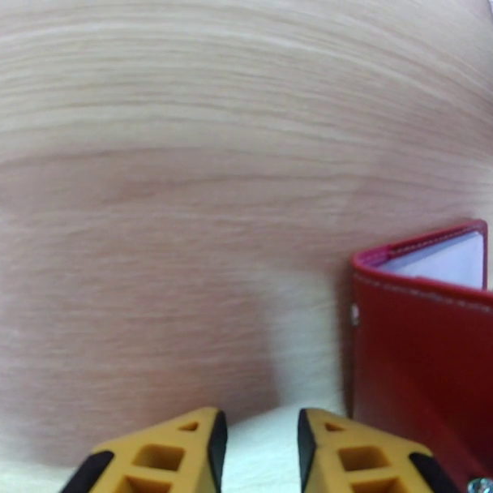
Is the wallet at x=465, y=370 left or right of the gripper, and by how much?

Approximately 1.7 inches to the right.

